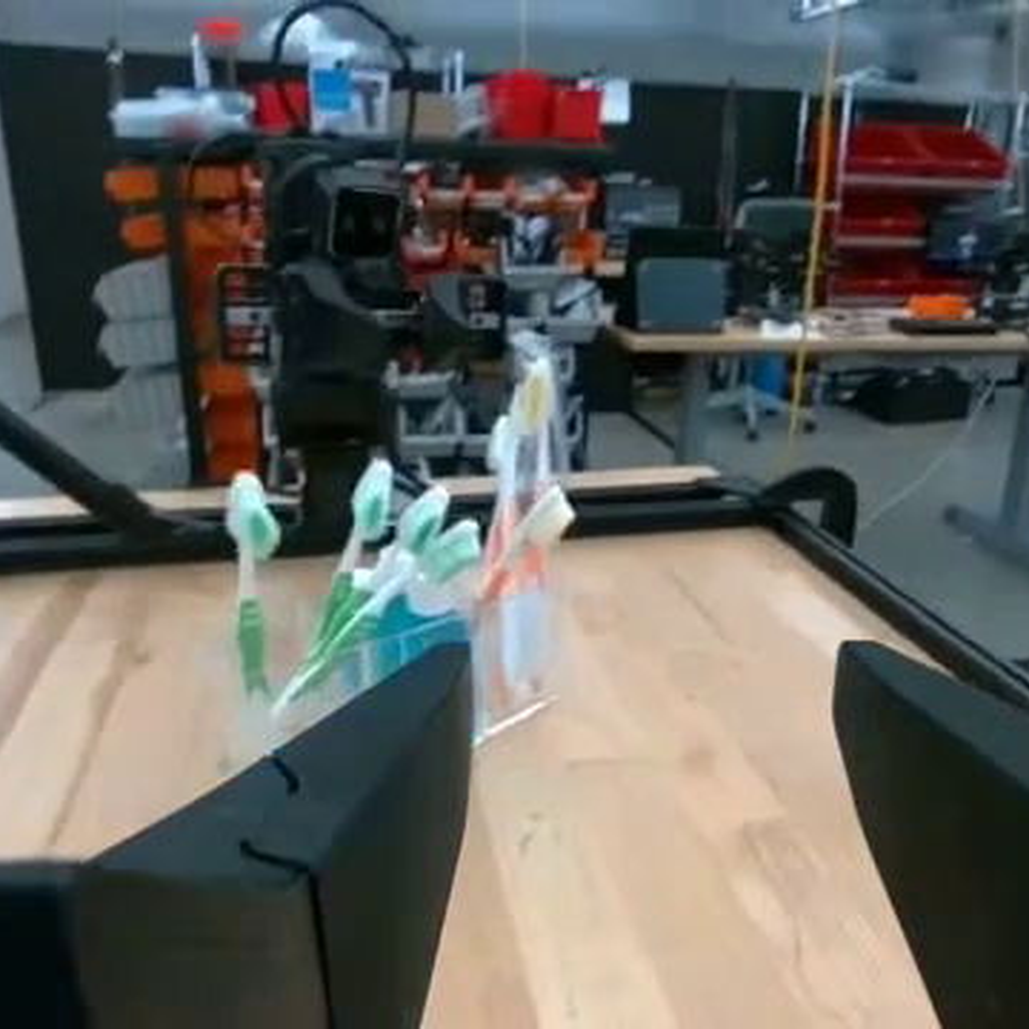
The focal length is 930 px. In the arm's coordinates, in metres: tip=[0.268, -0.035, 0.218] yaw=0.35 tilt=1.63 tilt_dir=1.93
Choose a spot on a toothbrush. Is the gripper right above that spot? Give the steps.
Toothbrush: pixel (252, 527)
Where the gripper would land: below the picture
Offset right in the picture ≈ -0.120 m
Offset up in the picture ≈ 0.208 m
Picture right, in the arm's axes = (cos(yaw), sin(yaw)) = (cos(0.35), sin(0.35)) = (0.939, 0.343)
Picture up, in the arm's axes = (-sin(yaw), cos(yaw)) = (-0.343, 0.939)
Move = offset right × picture right + offset up × picture up = -0.120 × (0.939, 0.343) + 0.208 × (-0.343, 0.939) = (-0.184, 0.154) m
Target = tip + move = (0.268, -0.035) + (-0.184, 0.154) = (0.084, 0.119) m
Distance to move = √((-0.184)² + 0.154²) = 0.240 m
Lined up (within 0.02 m)? 0.240 ≥ 0.02, so no
